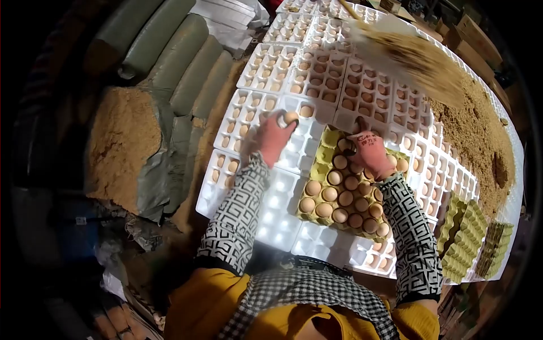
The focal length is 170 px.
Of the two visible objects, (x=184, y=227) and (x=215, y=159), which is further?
(x=184, y=227)

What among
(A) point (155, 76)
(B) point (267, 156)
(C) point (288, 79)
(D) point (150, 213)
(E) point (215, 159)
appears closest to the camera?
(B) point (267, 156)

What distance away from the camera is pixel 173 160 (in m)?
0.971

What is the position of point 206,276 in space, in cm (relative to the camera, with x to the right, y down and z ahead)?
(-9.7, 14.7, 20.8)

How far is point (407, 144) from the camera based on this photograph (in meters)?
0.452

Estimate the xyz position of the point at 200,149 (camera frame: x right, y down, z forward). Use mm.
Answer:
(-595, -206, 1324)

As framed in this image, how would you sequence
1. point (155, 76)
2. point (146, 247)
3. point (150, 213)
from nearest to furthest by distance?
1. point (155, 76)
2. point (150, 213)
3. point (146, 247)

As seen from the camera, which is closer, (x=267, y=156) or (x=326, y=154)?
(x=267, y=156)

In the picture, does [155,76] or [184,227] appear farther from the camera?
[184,227]

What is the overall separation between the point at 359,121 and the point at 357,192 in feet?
0.642

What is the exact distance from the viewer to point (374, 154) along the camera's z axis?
0.345m

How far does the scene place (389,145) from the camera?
0.460 m

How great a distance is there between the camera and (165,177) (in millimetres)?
864

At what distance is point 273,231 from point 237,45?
152.4cm

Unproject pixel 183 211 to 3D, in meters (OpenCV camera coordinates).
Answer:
(-0.804, 0.326, 1.379)

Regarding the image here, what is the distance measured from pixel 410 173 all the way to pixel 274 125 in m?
0.463

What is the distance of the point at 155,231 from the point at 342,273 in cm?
147.8

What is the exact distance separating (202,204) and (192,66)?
3.205ft

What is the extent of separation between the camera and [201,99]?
3.945 feet

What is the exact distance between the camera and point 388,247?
1.446 feet

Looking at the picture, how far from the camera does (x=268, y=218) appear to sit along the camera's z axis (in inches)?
22.04

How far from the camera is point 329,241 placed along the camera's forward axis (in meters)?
0.553

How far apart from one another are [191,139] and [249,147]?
0.893m
